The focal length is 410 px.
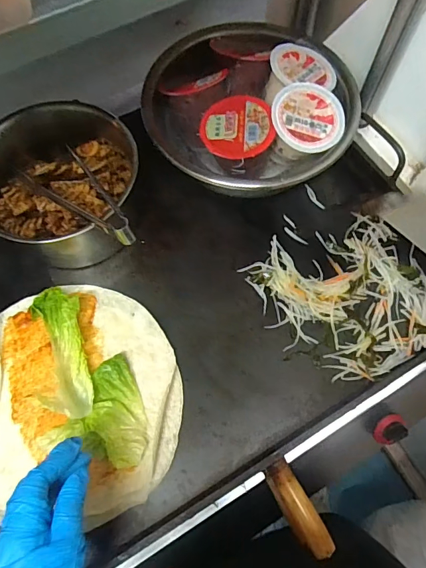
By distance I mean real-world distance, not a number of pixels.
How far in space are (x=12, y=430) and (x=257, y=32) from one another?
602 millimetres

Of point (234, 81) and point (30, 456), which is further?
point (234, 81)

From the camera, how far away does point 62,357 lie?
48.5 cm

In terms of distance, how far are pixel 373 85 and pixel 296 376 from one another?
1.356 ft

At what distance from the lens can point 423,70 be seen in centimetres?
52.8

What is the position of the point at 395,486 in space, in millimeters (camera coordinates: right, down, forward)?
(519, 578, 1168)

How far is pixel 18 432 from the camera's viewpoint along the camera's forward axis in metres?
0.461

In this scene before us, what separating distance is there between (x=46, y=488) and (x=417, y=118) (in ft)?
2.055

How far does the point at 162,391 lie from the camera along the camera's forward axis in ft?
1.531

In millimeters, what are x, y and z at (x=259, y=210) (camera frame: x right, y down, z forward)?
(64, -103, 571)

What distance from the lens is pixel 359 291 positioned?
51.2cm

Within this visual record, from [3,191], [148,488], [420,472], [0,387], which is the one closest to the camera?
[148,488]

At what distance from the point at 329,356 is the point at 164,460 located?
0.727 feet

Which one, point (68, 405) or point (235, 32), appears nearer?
point (68, 405)

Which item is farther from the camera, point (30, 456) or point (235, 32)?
point (235, 32)

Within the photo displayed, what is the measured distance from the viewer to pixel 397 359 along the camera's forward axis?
0.481m

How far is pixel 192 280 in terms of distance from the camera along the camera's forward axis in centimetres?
52.9

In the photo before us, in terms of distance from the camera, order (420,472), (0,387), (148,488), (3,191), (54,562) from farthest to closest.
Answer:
1. (420,472)
2. (3,191)
3. (0,387)
4. (148,488)
5. (54,562)

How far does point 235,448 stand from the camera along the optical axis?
45.2 cm

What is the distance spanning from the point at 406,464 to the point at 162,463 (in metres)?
0.994

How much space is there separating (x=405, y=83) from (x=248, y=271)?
1.099ft

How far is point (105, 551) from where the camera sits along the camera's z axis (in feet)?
1.387

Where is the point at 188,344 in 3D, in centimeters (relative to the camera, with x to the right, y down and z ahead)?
(-3.0, 7.2, 49.0)
